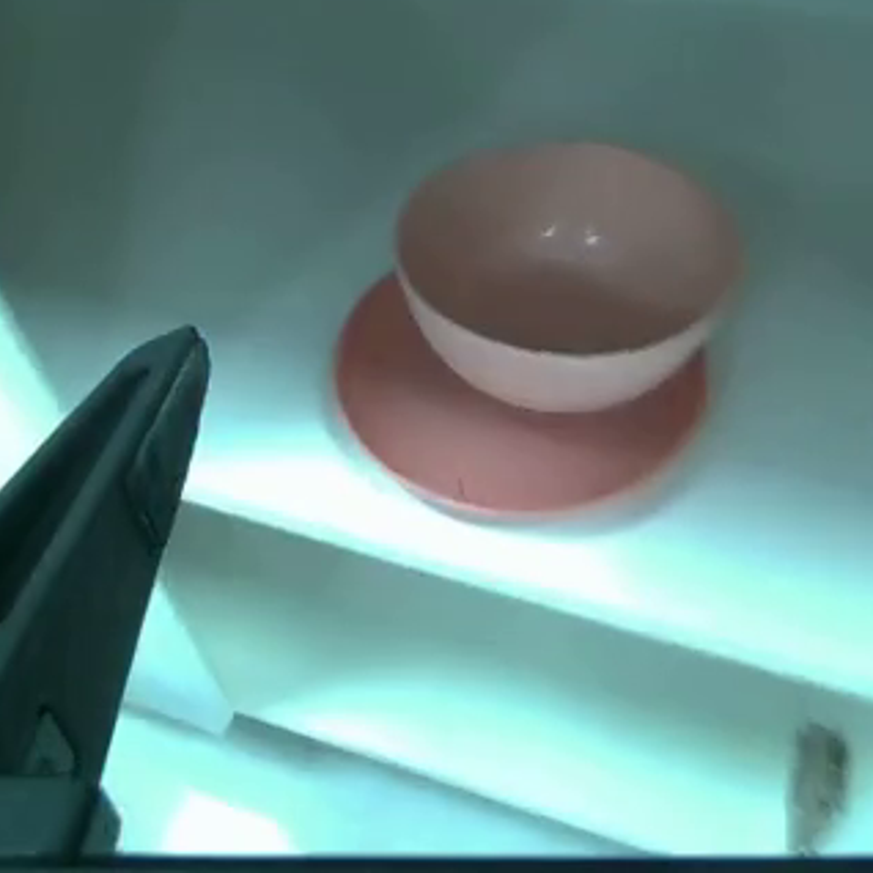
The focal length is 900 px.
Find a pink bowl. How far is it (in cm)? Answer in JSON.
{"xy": [566, 240], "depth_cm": 42.5}
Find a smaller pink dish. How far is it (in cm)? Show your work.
Pixel: (492, 459)
Edges: (335, 372), (673, 456)
Size in the image = √((673 − 335)² + (456 − 372)²) = 348 px
Real size ≈ 15.6 cm
Depth = focal length × real size / size in the image = 900 × 15.6 / 348 = 40.3 cm
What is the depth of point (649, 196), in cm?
40.5
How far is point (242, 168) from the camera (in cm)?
52.1
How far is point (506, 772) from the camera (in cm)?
58.5
